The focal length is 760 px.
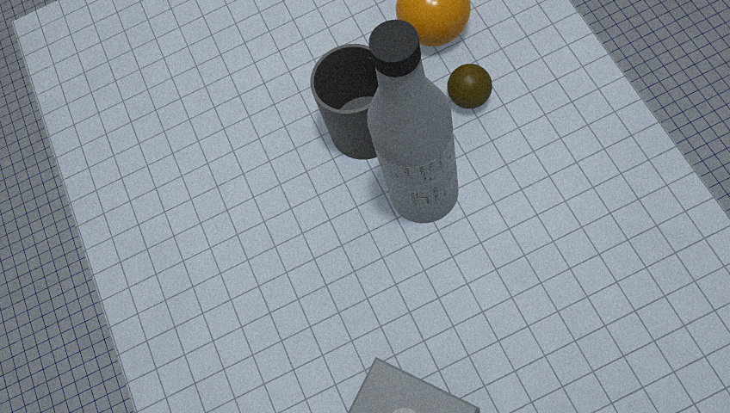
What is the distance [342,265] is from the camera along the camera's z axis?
651mm

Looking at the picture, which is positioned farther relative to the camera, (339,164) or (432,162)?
(339,164)

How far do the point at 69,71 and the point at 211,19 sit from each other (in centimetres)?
15.4

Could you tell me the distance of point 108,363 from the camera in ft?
4.697

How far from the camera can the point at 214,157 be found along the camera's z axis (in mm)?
710

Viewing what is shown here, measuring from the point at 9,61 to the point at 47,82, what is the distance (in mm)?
1105

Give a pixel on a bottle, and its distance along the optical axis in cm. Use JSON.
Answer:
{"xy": [411, 127], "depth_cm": 51.0}

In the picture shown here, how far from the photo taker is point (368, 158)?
26.94 inches

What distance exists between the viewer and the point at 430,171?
56.1 cm

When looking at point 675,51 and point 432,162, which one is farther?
point 675,51

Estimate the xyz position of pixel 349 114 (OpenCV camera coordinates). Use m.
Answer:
(-0.012, -0.073, 0.609)

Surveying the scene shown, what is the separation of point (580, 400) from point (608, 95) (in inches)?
10.53

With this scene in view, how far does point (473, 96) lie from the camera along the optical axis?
659 millimetres

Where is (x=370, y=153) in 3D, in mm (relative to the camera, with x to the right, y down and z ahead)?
(5, -47, 675)

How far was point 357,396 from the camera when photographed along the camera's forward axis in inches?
22.67

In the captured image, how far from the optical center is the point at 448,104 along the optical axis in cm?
53.3

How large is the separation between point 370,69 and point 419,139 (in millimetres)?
159

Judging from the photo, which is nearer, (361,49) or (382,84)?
(382,84)

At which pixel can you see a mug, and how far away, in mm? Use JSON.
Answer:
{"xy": [346, 90], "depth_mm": 689}

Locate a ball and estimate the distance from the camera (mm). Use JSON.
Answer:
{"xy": [469, 86], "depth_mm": 655}
